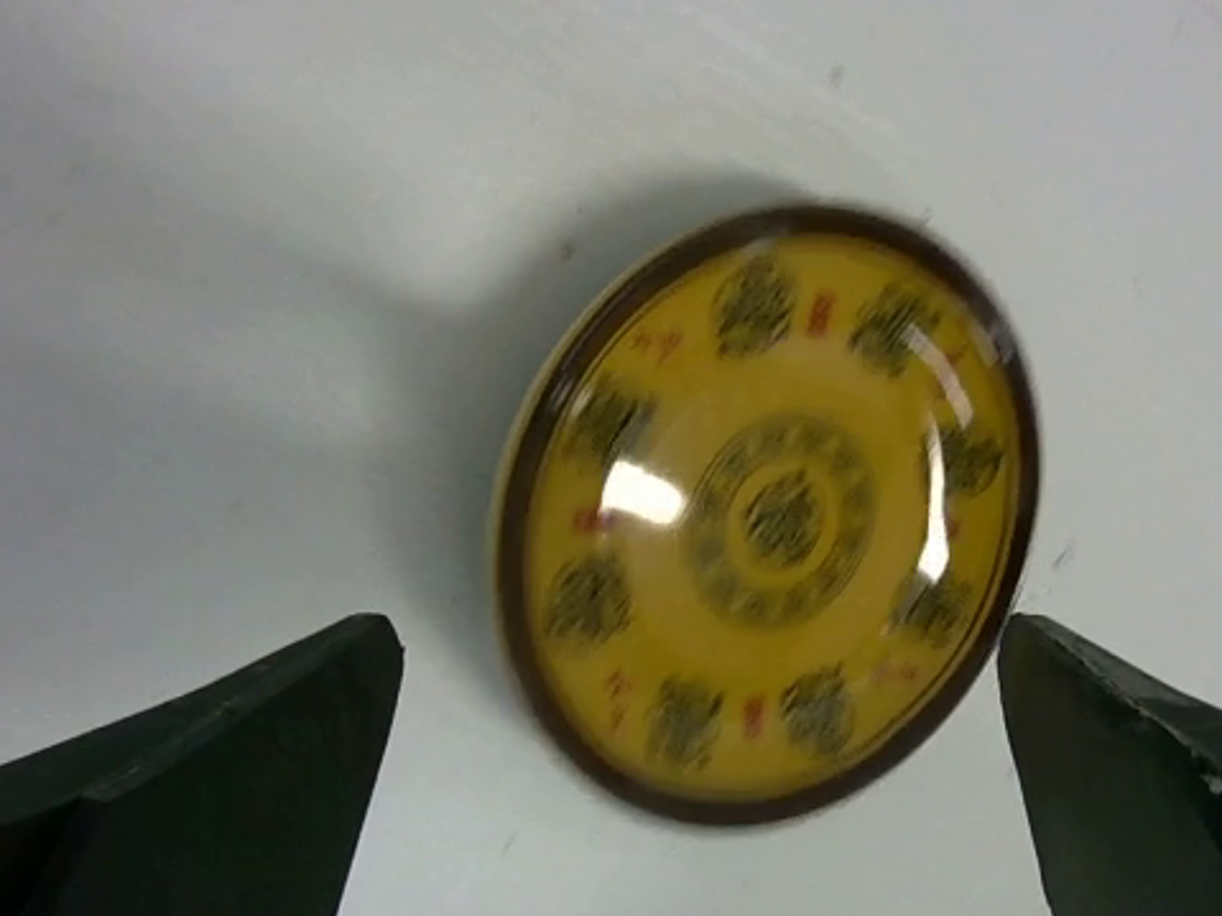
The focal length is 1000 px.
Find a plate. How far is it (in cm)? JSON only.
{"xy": [766, 488], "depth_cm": 23.3}
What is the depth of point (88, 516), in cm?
18.7
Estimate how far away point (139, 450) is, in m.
0.188
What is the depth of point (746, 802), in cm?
24.6
